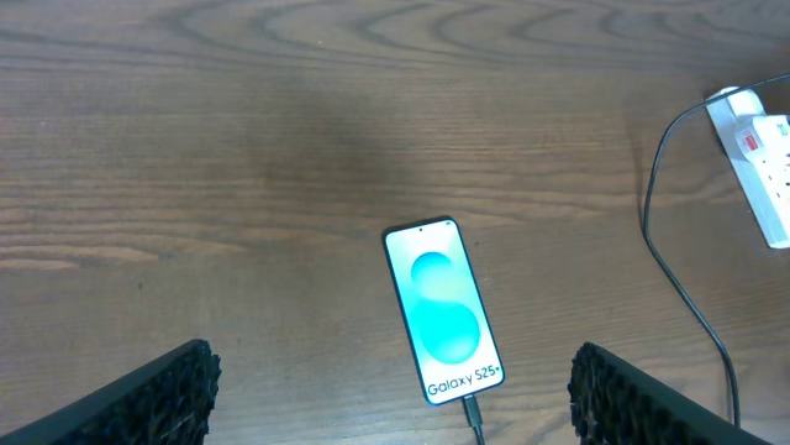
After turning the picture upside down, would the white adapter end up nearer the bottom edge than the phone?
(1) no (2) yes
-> 2
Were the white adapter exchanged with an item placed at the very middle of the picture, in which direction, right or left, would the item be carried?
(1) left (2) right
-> 2
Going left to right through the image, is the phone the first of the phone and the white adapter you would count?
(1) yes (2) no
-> 1
